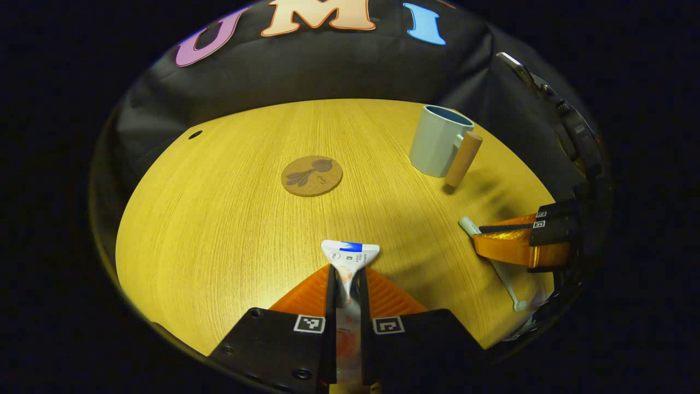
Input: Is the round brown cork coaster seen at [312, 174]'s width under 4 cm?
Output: No
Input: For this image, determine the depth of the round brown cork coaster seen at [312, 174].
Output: Roughly 21.7 cm
